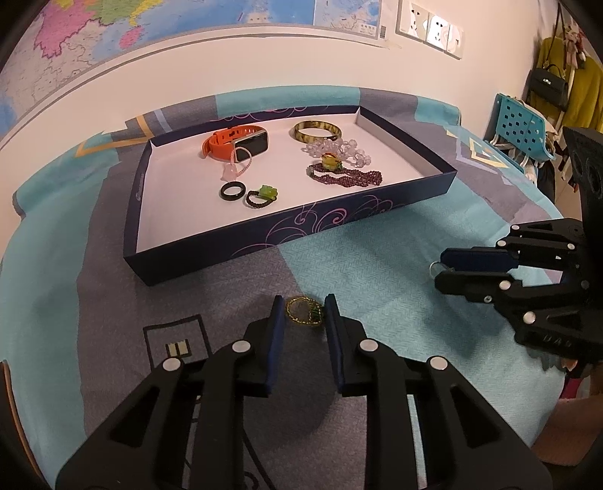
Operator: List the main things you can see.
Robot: Grippers, shallow box, bands, bracelets, rings, patterned cloth, wall map, sockets, teal basket, hanging bag
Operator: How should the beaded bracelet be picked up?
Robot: Gently, without pulling on the beads
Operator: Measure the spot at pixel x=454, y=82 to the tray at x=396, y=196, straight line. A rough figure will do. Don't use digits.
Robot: Fifty-seven centimetres.
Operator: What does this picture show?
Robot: Two black grippers are over a bed-like surface with a patterned cloth, where an open shallow box holds small accessories and a small gold-coloured ring lies between the nearer gripper's jaws.
